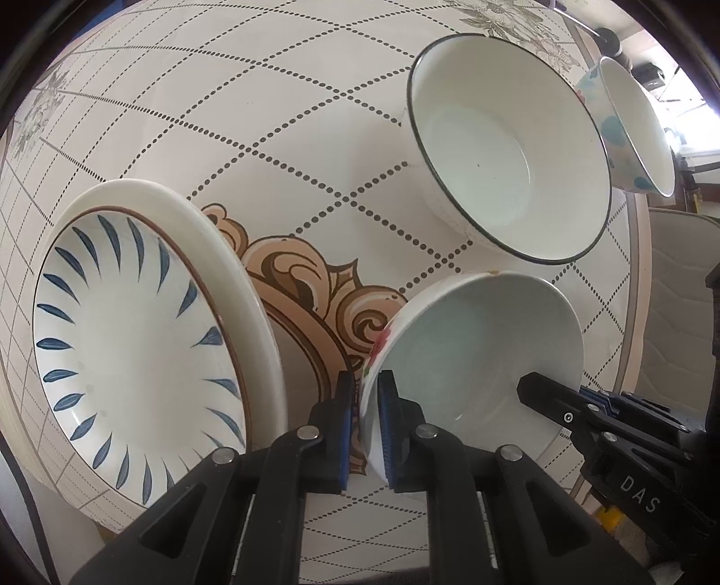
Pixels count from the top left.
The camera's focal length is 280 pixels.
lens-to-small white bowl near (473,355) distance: 14.4 cm
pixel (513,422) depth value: 13.4 cm
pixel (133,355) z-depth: 11.4 cm
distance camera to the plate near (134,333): 11.2 cm
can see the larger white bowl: true
